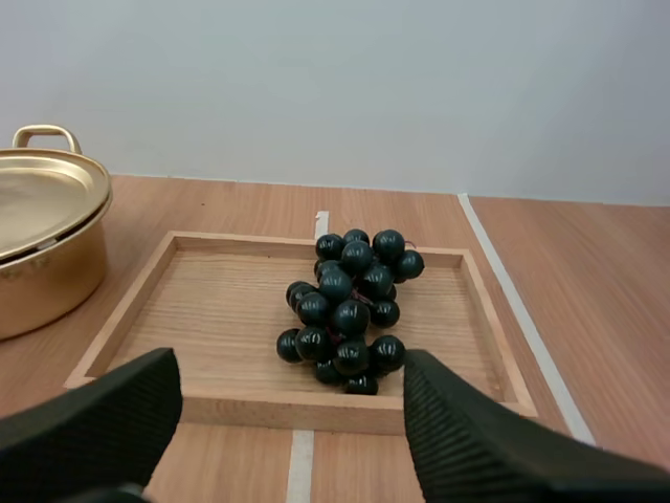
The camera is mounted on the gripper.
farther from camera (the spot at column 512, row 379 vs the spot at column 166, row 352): The spot at column 512, row 379.
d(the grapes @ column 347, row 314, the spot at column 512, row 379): 10.7 cm.
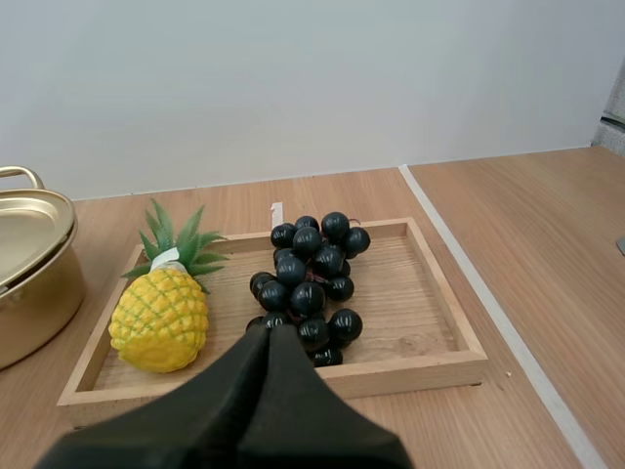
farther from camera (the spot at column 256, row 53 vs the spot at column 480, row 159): The spot at column 480, row 159.
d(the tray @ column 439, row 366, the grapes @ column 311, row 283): 9.3 cm.
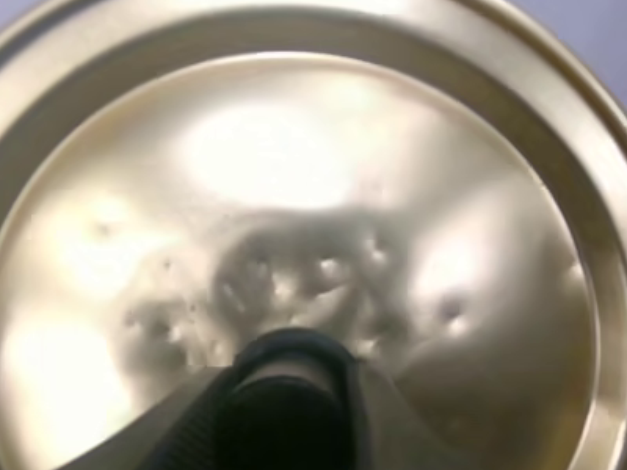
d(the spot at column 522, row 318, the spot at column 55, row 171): 12.0 cm.
